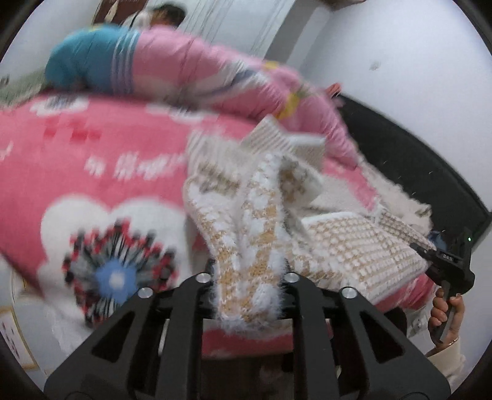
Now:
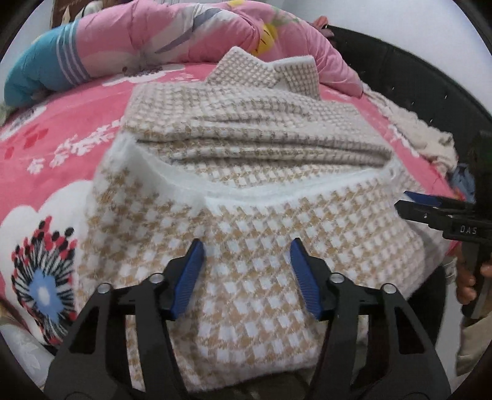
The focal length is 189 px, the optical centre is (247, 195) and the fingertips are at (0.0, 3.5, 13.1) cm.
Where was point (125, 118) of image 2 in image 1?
[192, 162]
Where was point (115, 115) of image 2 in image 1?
[172, 152]
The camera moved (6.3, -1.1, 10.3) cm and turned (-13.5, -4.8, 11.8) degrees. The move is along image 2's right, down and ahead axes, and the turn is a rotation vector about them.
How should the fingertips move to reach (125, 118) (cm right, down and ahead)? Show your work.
In image 1: (192, 162)
Lens distortion: too large to triangulate
Depth ≈ 14.4 cm
Right of the camera ≈ -11.8 cm
Down from the camera ≈ -7.4 cm
Offset = (right, down, depth) - fingertips = (-11.8, -7.4, 14.4) - (0.0, 3.5, 13.1) = (-11.8, -10.9, 1.3) cm
If I closed now, would that point be between the fingertips? no
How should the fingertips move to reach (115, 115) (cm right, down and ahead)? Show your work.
In image 1: (172, 152)
Lens distortion: too large to triangulate
Depth ≈ 21.7 cm
Right of the camera ≈ -20.1 cm
Down from the camera ≈ -12.1 cm
Offset = (right, down, depth) - fingertips = (-20.1, -12.1, 21.7) - (0.0, 3.5, 13.1) = (-20.1, -15.6, 8.6) cm
If I closed now, would that point be between the fingertips? no
